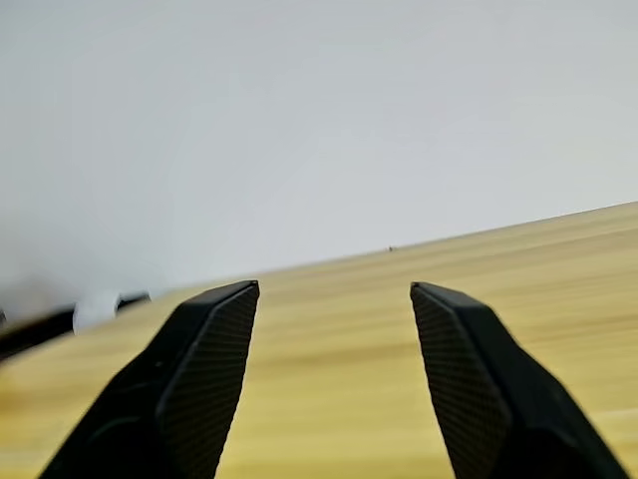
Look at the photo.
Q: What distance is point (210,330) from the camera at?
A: 0.068 m
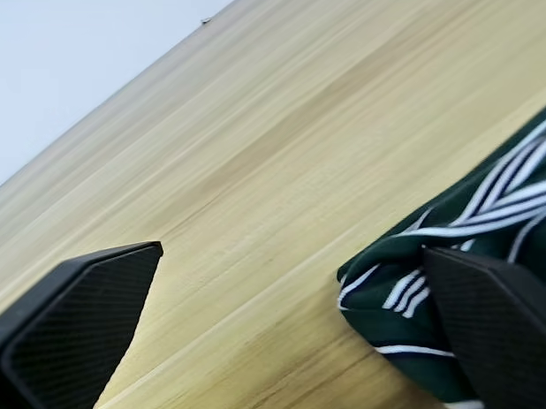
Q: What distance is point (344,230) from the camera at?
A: 0.143 m
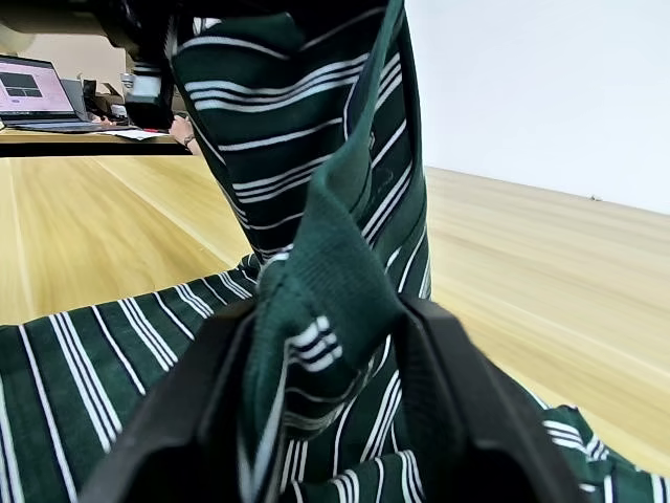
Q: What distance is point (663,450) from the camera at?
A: 0.153 m
